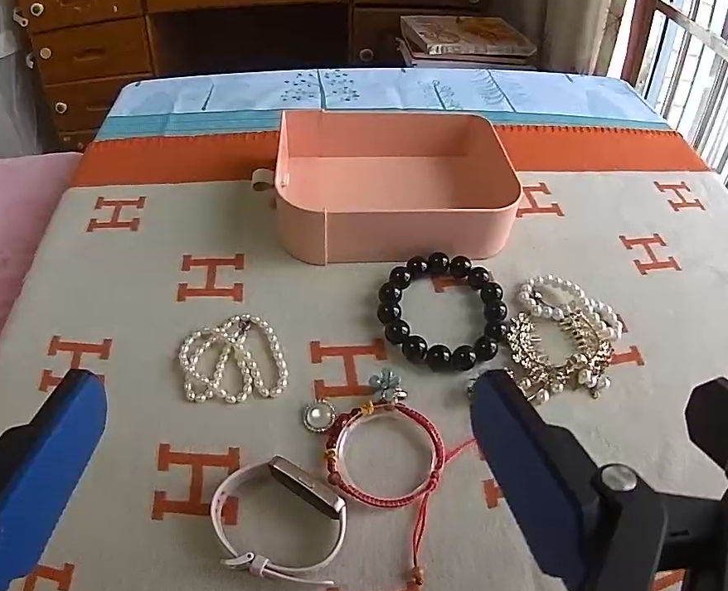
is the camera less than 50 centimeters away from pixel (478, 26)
Nope.
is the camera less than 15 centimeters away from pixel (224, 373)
Nope.
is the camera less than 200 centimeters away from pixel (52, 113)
Yep.
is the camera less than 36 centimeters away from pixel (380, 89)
Nope.
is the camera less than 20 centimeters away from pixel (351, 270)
Nope.
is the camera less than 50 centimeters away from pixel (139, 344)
Yep.
